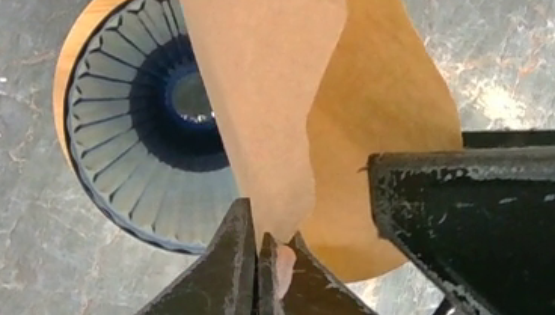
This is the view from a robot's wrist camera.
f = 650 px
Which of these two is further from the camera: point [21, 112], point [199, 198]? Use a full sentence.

Given point [21, 112] and point [199, 198], the farther one from the lens is point [21, 112].

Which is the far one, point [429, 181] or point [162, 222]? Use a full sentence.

Ranking point [429, 181] and point [162, 222] by depth, the farther comes out as point [162, 222].

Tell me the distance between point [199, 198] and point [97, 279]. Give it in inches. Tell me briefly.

Going straight from point [199, 198] to point [97, 279] covers 5.7 in.

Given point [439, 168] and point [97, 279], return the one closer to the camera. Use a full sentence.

In this photo, of point [439, 168] and point [97, 279], the one closer to the camera is point [439, 168].

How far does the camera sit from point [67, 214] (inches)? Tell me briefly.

In camera coordinates, point [67, 214] has a depth of 14.9 in.

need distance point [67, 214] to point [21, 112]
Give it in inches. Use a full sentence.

Taking depth into account, point [67, 214] and point [21, 112] are 2.5 in apart.

